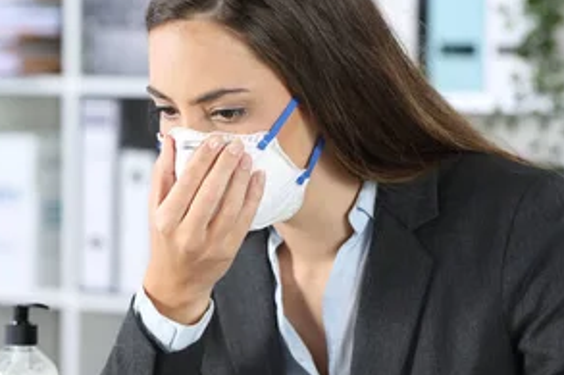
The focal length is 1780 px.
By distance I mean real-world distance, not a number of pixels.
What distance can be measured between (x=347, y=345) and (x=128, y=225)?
1.66 metres

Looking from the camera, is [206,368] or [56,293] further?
[56,293]

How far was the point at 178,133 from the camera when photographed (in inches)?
66.6

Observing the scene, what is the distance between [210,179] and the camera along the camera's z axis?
165 centimetres

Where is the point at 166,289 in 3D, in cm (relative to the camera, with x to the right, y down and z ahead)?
(-11, 9, 164)

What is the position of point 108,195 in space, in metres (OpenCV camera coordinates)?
(-0.33, 0.01, 3.41)

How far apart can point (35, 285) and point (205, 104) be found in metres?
1.86

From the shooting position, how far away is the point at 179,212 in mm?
1655

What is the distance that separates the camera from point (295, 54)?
67.6 inches

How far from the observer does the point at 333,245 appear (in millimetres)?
1813

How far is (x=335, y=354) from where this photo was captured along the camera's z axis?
5.85 feet

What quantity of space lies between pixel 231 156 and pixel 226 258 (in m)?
0.10

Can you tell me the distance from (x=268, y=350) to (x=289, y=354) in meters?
0.03

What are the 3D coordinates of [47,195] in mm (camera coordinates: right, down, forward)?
(-462, 15, 3490)

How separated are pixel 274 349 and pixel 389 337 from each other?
0.41ft

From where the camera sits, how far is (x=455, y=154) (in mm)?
1829

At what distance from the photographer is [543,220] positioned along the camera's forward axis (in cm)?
172

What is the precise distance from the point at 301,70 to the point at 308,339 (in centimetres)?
28

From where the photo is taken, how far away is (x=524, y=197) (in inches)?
68.7

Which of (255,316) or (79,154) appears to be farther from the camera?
(79,154)
